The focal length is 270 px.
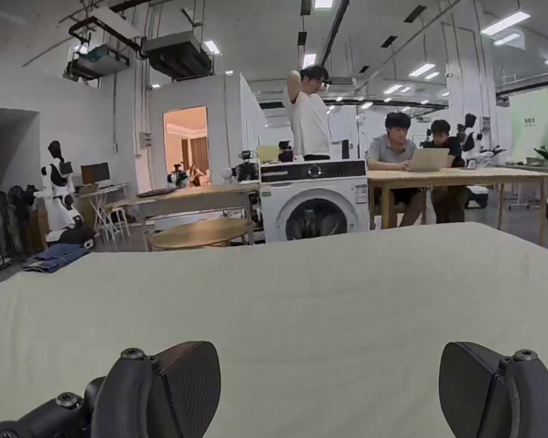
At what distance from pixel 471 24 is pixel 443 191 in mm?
6265

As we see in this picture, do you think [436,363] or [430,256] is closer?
[436,363]

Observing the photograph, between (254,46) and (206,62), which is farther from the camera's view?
(254,46)

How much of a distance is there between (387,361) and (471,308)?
219 mm

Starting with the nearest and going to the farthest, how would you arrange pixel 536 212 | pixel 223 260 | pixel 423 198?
pixel 223 260 → pixel 423 198 → pixel 536 212

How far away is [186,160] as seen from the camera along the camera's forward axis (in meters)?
6.584

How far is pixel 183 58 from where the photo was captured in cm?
474.0

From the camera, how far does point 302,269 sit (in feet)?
2.310

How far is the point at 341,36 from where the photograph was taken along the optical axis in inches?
298.71

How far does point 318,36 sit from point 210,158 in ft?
18.327

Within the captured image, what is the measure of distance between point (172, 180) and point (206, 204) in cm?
209.0

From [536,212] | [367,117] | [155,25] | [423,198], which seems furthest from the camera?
[367,117]

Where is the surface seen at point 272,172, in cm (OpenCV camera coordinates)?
(-1.3, -24.5, 141.0)

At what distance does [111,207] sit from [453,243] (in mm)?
1767

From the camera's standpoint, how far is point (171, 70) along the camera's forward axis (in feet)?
16.727

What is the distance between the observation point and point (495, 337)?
29.4cm

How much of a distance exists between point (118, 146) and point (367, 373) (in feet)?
21.661

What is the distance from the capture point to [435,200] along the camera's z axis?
2.106 metres

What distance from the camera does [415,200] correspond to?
6.678ft

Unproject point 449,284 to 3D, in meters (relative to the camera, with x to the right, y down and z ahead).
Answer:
(0.379, 0.148, 0.490)

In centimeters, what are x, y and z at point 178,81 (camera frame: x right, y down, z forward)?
(-244.4, -328.8, 586.2)

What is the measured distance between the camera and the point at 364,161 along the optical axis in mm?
1390

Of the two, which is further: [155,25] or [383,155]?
[155,25]
